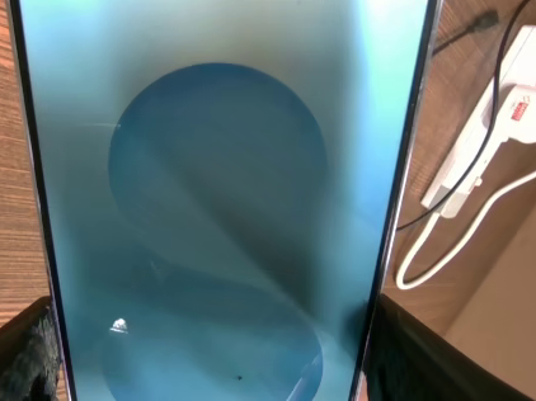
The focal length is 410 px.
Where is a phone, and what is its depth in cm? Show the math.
Location: (221, 60)
Opposite edges: (33, 172), (404, 172)
Size in pixels = 404 - 33 = 371 px
Real size: about 7.0 cm
Distance = focal length * real size / size in pixels = 410 * 7.0 / 371 = 7.7 cm
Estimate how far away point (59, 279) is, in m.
0.08
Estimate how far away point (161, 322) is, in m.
0.09
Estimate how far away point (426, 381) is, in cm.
6.5
